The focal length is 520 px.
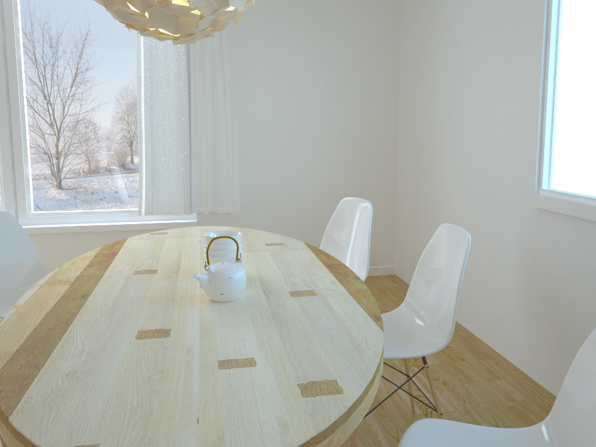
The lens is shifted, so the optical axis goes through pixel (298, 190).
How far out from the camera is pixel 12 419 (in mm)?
1009

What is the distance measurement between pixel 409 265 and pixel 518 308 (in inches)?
58.3

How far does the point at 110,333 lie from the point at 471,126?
251 cm

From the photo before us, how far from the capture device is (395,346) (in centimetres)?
200

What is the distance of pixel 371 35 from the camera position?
425cm

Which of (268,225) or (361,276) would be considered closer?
(361,276)

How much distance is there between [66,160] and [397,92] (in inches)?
108

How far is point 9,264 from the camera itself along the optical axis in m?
2.46

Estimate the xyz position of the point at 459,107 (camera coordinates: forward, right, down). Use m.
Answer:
(3.33, 1.05, -0.54)

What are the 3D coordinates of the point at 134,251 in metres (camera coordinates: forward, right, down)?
(2.37, -0.75, 0.28)

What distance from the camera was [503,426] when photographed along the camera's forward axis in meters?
2.24

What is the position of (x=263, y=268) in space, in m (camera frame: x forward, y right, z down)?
(2.08, -0.14, 0.31)

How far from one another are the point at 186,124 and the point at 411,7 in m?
1.98

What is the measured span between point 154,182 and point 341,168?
152cm

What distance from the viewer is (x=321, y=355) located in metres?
1.28

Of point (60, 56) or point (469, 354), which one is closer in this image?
point (469, 354)

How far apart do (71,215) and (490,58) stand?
10.6 feet

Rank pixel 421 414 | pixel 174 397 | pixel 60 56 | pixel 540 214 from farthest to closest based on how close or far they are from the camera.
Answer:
1. pixel 60 56
2. pixel 540 214
3. pixel 421 414
4. pixel 174 397

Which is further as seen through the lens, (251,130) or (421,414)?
(251,130)

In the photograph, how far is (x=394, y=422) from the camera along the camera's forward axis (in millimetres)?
2266

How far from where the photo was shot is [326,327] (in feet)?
4.81

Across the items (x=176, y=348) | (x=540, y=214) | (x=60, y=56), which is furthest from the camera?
(x=60, y=56)

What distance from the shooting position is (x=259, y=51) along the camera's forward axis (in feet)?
13.5
